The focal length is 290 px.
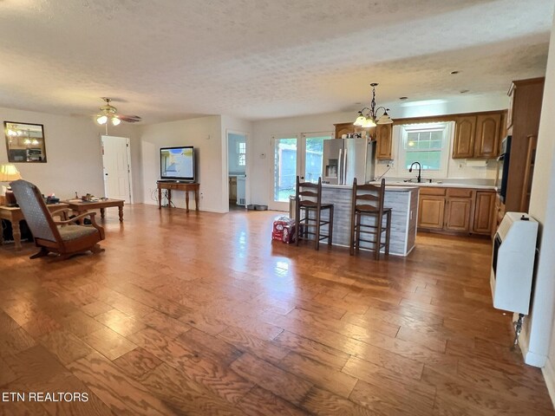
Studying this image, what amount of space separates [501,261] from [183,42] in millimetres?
3435

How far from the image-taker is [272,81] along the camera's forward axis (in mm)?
4379

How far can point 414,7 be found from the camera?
7.79 feet

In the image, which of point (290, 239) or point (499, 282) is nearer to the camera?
point (499, 282)

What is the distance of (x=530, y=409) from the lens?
1419 mm

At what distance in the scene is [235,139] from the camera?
932 cm

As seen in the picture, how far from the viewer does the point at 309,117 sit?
723cm

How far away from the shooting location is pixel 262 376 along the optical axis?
5.30 feet

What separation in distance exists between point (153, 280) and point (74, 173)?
632cm

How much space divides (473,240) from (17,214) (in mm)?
6882

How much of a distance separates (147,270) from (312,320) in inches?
79.1

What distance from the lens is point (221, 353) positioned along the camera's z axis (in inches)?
71.2

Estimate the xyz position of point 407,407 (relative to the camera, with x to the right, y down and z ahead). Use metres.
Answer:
(0.64, 0.99, 1.42)

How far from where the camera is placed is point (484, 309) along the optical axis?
2410mm

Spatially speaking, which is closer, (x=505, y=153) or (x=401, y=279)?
(x=401, y=279)

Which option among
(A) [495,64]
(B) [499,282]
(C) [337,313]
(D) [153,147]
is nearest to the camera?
(B) [499,282]

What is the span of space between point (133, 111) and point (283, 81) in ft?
13.9

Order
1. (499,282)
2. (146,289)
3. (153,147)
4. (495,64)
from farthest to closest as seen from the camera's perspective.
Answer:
(153,147), (495,64), (146,289), (499,282)

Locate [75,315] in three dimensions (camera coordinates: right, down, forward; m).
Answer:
(-1.58, 0.84, 2.25)

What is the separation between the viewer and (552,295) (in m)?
1.64

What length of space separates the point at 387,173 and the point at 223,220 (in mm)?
3741

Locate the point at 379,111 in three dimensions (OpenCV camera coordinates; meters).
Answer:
(2.25, -2.13, 6.32)
